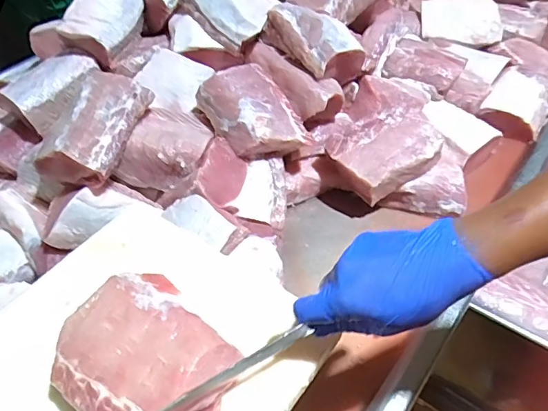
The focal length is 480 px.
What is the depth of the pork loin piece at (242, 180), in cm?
77.0
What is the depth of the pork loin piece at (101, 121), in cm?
70.4
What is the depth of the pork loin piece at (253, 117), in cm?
78.2
